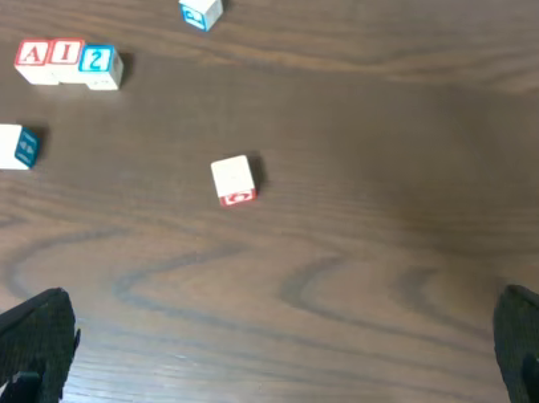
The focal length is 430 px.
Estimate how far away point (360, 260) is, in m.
0.357
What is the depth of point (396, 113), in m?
0.409
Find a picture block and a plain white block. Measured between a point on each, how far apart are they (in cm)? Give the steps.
Picture block: pixel (8, 149), depth ~ 36.2 cm
Plain white block: pixel (230, 170), depth ~ 35.7 cm
Offset across the image ~ 19.0 cm
Depth offset = 36.2 - 35.7 = 0.5 cm
Total distance = sqrt(offset across the image**2 + depth offset**2) = sqrt(19.0**2 + 0.5**2) = 19.0 cm
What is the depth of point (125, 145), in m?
0.397
